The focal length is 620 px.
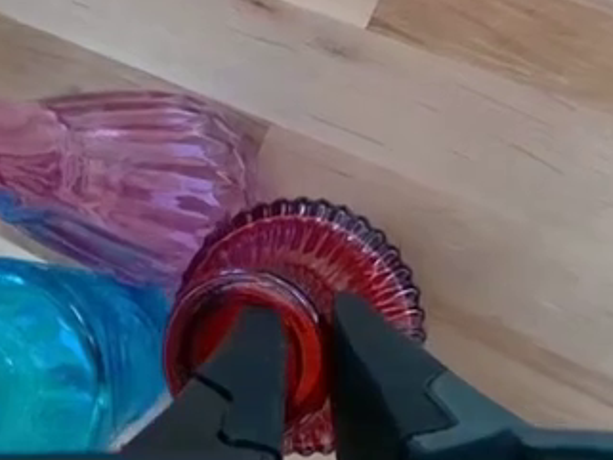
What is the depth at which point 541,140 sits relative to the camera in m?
0.216

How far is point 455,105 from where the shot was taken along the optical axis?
221 millimetres

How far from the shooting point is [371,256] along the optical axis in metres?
0.140

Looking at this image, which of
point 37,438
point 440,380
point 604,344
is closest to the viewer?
point 440,380

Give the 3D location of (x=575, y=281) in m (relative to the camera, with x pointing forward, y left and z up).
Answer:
(0.213, -0.088, -0.017)

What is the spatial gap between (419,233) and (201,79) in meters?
0.101

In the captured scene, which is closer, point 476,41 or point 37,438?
point 37,438

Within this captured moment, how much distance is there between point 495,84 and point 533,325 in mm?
83

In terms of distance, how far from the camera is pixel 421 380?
0.246 ft

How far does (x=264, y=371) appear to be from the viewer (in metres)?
0.076

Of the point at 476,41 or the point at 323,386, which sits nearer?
the point at 323,386

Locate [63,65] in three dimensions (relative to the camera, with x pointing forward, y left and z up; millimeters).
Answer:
(249, 102, 69)

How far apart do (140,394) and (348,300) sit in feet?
0.339

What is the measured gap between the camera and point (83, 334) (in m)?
0.165

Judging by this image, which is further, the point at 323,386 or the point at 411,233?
the point at 411,233

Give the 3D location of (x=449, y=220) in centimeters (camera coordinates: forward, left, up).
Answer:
(22.1, -4.9, 0.3)

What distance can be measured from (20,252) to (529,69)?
0.689 ft

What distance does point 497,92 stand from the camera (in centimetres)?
21.9

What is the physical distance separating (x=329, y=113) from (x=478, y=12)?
0.202 ft

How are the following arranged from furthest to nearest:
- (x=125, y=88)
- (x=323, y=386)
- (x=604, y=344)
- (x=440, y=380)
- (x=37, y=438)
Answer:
(x=125, y=88), (x=604, y=344), (x=37, y=438), (x=323, y=386), (x=440, y=380)

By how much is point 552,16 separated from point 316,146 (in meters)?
0.091

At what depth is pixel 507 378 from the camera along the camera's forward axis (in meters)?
0.217

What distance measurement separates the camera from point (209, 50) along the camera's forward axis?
23.8 cm
